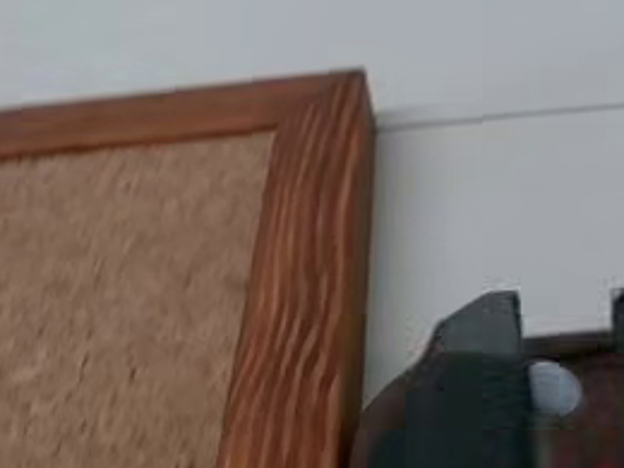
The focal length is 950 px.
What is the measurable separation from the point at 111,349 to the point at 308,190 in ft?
0.151

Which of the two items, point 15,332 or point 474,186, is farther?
point 474,186

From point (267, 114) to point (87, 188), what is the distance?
0.040m

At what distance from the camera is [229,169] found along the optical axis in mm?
197

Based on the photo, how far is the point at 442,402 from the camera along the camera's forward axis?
2.77 inches

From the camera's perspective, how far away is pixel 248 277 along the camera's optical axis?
0.568 ft

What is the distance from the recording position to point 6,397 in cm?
16.4

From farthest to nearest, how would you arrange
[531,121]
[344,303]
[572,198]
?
[531,121] > [572,198] > [344,303]

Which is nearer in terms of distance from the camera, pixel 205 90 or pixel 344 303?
pixel 344 303

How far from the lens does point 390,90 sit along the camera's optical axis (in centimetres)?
23.1

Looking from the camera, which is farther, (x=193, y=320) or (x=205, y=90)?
(x=205, y=90)

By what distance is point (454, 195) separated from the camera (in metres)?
0.197

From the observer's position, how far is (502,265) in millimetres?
179

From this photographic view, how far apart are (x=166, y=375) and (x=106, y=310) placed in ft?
0.070

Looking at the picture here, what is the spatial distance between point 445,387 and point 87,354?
0.107 m

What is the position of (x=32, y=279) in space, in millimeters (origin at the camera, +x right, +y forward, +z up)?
(-51, 185, -9)

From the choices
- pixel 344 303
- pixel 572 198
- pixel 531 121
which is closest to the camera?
pixel 344 303

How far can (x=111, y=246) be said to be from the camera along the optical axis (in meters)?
0.188

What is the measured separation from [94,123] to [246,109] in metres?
0.034

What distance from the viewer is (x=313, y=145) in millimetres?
194

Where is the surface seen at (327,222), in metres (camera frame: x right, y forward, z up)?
(0.003, 0.175, 0.002)

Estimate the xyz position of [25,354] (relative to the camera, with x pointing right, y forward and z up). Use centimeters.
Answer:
(-4.8, 17.1, -2.1)

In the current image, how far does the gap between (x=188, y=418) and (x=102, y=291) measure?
3.7 centimetres
